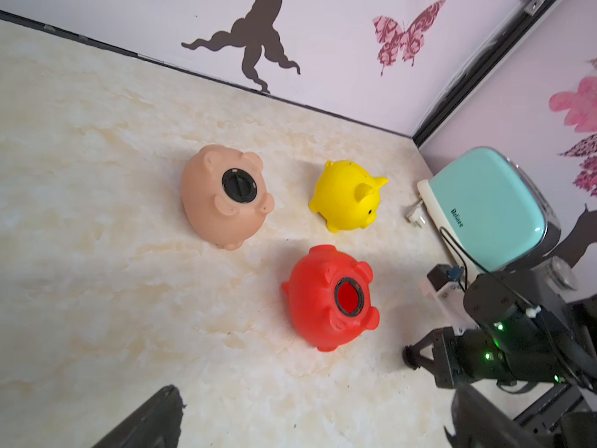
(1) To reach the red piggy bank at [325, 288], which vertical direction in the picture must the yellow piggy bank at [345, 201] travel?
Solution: Down.
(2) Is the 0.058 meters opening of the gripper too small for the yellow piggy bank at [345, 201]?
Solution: Yes.
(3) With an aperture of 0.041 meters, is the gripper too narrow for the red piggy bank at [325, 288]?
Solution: Yes.
